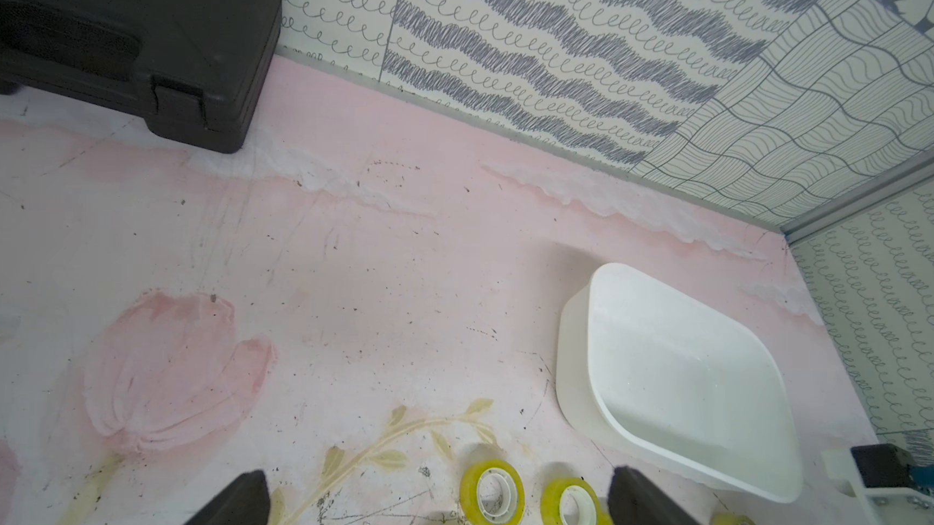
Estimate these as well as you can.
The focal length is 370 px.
tool-frame planar end effector move to the black case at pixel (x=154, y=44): left 21.8 cm and up 11.6 cm
